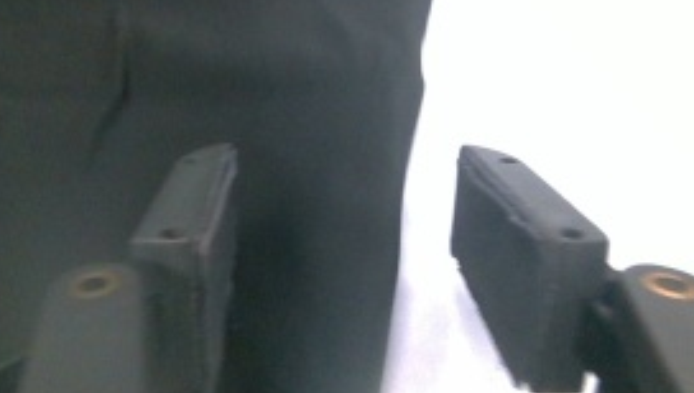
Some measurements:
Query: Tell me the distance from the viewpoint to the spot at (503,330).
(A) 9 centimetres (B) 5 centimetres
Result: A
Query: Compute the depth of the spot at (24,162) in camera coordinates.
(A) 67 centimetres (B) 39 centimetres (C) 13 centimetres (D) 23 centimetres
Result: C
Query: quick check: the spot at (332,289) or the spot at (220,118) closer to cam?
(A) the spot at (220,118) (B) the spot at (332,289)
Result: B
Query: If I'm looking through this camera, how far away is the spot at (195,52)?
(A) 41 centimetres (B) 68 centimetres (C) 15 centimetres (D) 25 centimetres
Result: C
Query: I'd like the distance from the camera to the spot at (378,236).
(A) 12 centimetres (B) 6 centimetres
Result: A
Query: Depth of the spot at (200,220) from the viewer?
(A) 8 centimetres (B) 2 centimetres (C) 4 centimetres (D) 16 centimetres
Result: A
